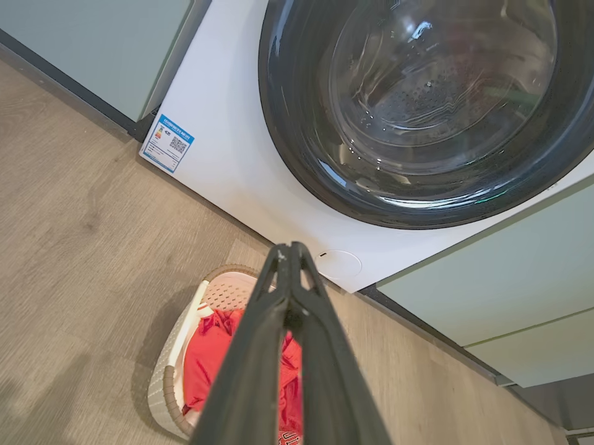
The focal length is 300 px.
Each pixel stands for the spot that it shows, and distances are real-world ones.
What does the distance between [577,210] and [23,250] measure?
2.984ft

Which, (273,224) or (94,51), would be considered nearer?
(94,51)

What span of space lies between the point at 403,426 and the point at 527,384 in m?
0.691

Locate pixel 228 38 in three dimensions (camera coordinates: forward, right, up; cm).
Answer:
(41.2, -9.5, 25.8)

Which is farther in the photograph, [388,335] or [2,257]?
[388,335]

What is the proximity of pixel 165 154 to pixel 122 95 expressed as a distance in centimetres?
12.1

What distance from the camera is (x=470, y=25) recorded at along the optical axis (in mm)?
373

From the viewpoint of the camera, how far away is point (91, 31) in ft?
1.464

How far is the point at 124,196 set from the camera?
56.6 cm

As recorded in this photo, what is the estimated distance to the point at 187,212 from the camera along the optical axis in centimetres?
63.8

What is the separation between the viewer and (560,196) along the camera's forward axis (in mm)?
515

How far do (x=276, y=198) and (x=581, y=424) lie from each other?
170.6cm

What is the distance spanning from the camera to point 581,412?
118.2 centimetres

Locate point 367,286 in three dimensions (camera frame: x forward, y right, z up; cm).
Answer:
(76.7, 17.6, -16.0)

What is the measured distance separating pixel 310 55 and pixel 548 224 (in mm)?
535

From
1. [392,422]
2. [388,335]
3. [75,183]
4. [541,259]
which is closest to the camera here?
[75,183]

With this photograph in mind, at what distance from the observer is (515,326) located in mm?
827

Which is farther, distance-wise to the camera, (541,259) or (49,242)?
(541,259)

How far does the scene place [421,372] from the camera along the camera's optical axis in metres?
0.881

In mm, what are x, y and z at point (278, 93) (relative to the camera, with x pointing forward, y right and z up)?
(429, -27, 185)

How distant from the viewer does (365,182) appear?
0.514 meters

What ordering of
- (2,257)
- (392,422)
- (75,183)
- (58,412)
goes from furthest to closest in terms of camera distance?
(392,422)
(75,183)
(2,257)
(58,412)

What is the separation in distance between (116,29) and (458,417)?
122.8 centimetres
